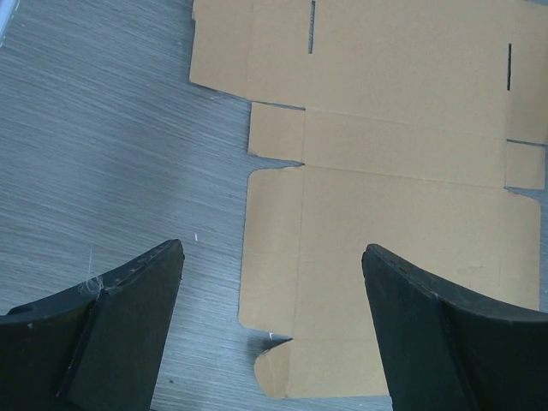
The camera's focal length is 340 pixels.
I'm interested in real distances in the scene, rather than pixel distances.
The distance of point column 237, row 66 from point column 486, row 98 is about 301mm.
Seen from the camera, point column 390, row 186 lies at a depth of 372mm.
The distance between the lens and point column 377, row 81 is 373mm.
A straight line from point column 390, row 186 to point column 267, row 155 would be 141mm long.
